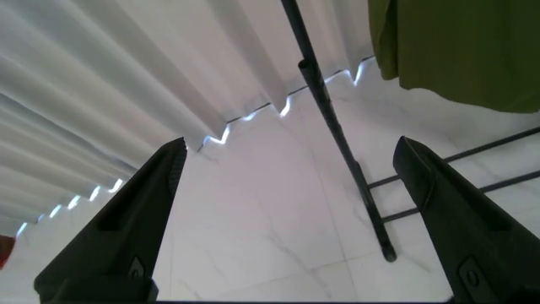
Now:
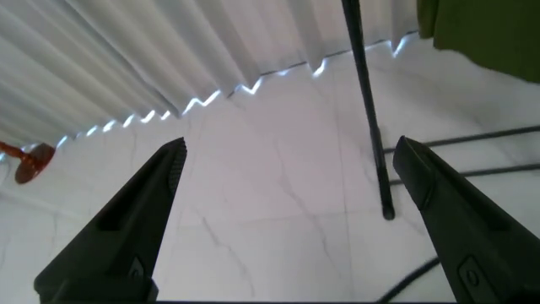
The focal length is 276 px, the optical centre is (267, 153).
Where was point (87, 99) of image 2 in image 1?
[43, 181]
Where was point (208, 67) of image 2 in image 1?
[171, 127]
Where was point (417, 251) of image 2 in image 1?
[426, 288]
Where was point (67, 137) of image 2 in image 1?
[26, 223]
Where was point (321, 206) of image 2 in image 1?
[318, 257]
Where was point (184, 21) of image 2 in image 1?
[136, 87]
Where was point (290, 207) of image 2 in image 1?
[286, 264]
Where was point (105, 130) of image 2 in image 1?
[70, 207]
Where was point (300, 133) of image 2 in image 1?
[280, 180]
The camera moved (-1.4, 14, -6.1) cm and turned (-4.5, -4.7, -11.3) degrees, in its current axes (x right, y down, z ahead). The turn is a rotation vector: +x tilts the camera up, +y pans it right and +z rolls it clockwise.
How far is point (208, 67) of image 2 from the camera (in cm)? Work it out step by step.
Match in image 1: (171, 127)
Lens distortion: small
Without the rotation = (171, 127) rotated by (4.5, 4.7, 11.3) degrees = (203, 90)
Disparity in y = 90 - 67 = 23 px
Pixels from centre = 90 - 153 = -63 px
Depth = (focal length * move down - pixels from centre * move ahead) / disparity = (276 * 14 - (-63) * (-6.1)) / 23 = (3864 - 384.3) / 23 = 3479.7 / 23 = 151.3 cm
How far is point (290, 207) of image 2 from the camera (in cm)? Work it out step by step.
Match in image 1: (286, 264)
Lens distortion: small
Without the rotation = (286, 264) rotated by (4.5, 4.7, 11.3) degrees = (288, 244)
Disparity in y = 244 - 207 = 37 px
Pixels from centre = 244 - 153 = 91 px
Depth = (focal length * move down - pixels from centre * move ahead) / disparity = (276 * 14 - 91 * (-6.1)) / 37 = (3864 - (-555.1)) / 37 = 4419.1 / 37 = 119.4 cm
